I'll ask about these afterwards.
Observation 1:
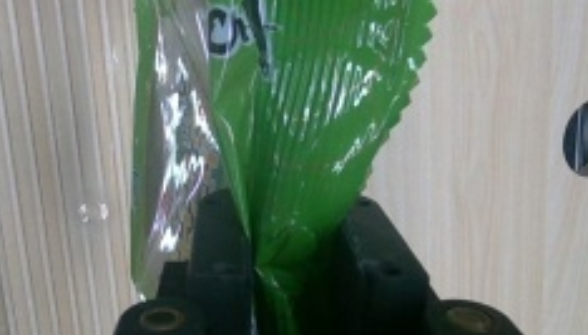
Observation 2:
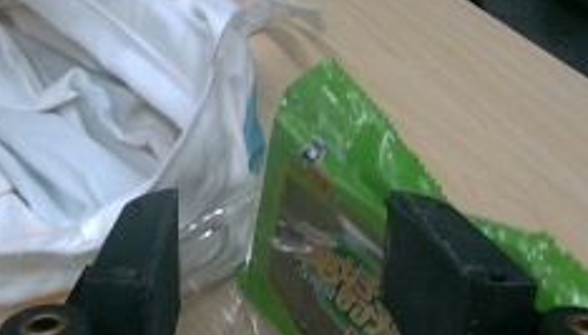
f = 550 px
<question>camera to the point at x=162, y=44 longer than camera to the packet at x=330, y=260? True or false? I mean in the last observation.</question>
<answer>True</answer>
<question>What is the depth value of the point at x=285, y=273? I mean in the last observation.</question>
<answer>About 250mm</answer>
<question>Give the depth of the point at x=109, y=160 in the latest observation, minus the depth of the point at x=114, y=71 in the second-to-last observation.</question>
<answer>66mm</answer>
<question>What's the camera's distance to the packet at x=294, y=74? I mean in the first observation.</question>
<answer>About 84mm</answer>
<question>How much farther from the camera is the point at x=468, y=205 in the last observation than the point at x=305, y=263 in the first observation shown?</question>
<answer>274mm</answer>
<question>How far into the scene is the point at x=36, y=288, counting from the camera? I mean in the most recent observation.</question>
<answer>About 216mm</answer>
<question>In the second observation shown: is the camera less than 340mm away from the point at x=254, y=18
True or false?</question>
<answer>False</answer>
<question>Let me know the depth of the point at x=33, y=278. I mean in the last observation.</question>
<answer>About 212mm</answer>
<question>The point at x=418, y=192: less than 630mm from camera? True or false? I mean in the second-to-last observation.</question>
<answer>True</answer>
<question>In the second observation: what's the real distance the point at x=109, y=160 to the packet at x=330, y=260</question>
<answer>About 173mm</answer>
